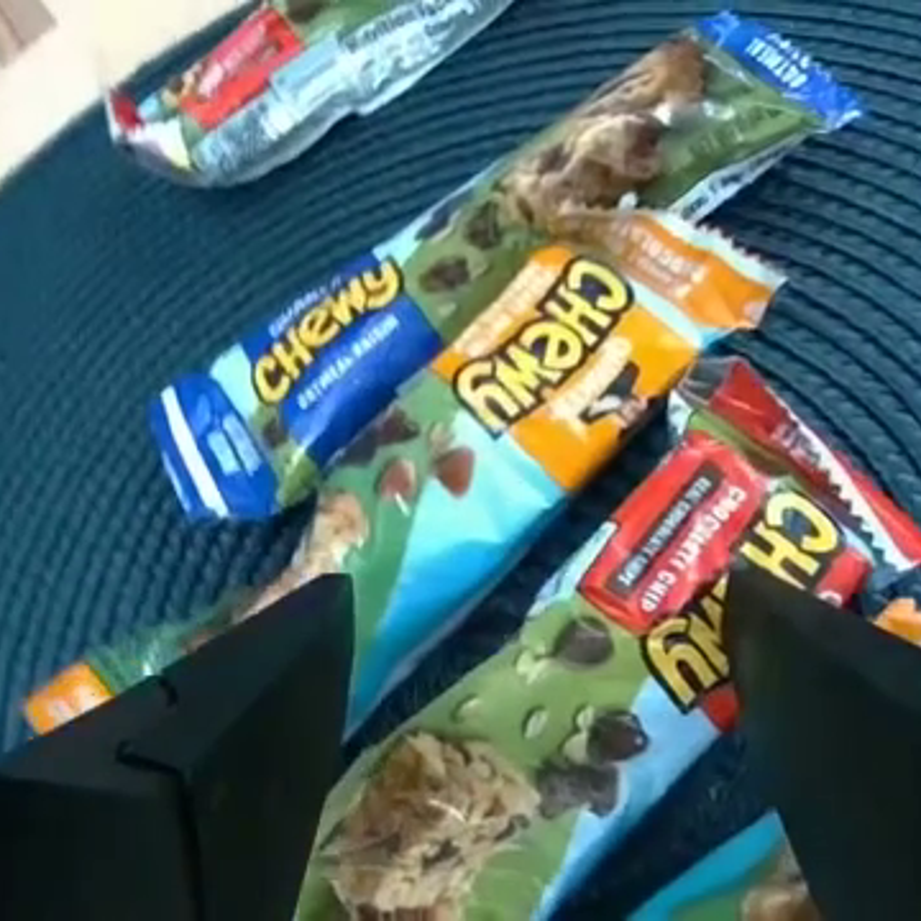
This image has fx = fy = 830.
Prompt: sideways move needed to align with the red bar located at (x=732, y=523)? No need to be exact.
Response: right 3 cm

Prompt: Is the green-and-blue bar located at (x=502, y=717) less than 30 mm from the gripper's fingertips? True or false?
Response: true

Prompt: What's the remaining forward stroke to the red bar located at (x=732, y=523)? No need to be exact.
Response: approximately 1 cm

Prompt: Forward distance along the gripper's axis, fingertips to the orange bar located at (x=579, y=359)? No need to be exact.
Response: approximately 3 cm

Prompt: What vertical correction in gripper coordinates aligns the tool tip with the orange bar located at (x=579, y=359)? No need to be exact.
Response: up 3 cm

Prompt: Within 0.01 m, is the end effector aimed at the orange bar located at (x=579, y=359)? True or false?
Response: false

